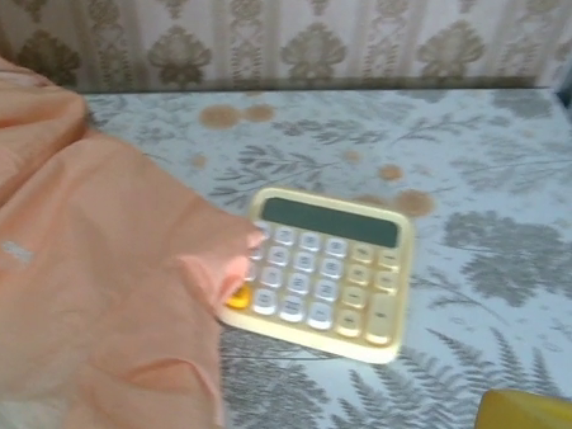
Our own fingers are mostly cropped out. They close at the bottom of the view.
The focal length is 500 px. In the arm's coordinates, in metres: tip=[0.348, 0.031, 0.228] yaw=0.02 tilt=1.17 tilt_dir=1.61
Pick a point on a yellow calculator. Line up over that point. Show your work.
Yellow calculator: pixel (321, 272)
Where the gripper would land: below the image
Gap right in the image ~ 0.059 m
Gap up in the image ~ 0.170 m
Image right, in the arm's axes = (cos(yaw), sin(yaw)) = (cos(0.02), sin(0.02)) = (1.000, 0.020)
Image up, in the arm's axes = (-sin(yaw), cos(yaw)) = (-0.020, 1.000)
Move = gap right * image right + gap up * image up = 0.059 * (1.000, 0.020) + 0.170 * (-0.020, 1.000) = (0.056, 0.171) m
Target = tip + move = (0.348, 0.031) + (0.056, 0.171) = (0.404, 0.202) m
Length of the move = sqrt(0.056**2 + 0.171**2) = 0.180 m
Lined up to begin with (within 0.02 m)? 0.180 >= 0.02, so no
